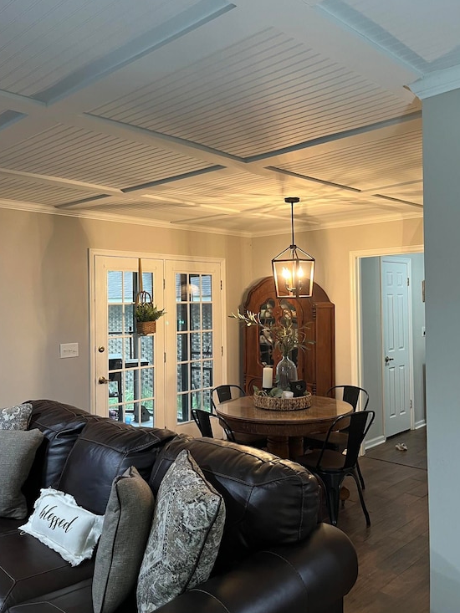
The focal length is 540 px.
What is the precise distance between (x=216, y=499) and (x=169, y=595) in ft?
1.02

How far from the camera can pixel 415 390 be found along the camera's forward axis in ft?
23.0

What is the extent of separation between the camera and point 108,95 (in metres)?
2.24

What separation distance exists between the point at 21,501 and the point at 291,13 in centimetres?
256

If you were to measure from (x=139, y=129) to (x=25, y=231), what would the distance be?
7.64ft

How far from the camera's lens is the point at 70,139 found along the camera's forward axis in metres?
2.87

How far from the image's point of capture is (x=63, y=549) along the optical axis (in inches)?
91.8

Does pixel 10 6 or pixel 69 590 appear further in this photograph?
pixel 69 590

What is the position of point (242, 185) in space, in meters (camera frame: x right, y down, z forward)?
(0.09, -0.90, 3.98)

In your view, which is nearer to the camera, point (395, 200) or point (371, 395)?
point (395, 200)

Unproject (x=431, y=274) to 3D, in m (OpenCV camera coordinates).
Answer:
(0.80, -0.13, 2.14)

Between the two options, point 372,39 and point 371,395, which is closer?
point 372,39

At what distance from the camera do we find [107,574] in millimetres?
1772

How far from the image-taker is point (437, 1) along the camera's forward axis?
1583mm

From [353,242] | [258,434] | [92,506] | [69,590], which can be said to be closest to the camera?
[69,590]

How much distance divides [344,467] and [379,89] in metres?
2.56

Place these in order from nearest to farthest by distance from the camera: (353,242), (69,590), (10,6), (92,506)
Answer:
(10,6), (69,590), (92,506), (353,242)

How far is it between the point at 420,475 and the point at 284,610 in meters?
3.84

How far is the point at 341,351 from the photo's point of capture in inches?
228

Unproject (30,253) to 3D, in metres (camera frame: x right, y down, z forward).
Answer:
(-1.72, -0.45, 4.64)

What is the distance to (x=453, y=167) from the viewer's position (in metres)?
2.07

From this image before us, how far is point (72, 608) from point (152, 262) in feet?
13.3

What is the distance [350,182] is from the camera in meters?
3.94
